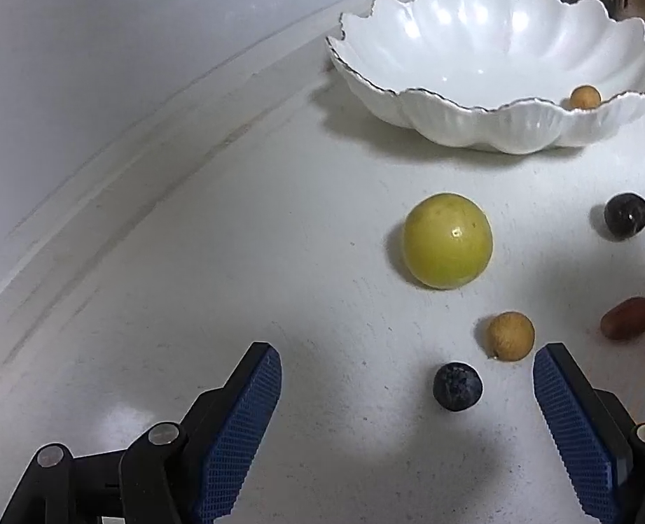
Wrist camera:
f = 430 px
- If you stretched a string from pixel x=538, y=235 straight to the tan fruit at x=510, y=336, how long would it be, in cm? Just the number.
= 8.4
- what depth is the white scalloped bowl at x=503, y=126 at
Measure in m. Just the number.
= 0.219
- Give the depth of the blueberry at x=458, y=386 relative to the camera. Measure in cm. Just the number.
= 17.1
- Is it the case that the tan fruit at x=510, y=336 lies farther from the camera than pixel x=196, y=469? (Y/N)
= Y
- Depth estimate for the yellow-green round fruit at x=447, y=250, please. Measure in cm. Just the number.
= 19.5
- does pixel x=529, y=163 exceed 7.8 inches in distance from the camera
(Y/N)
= Y
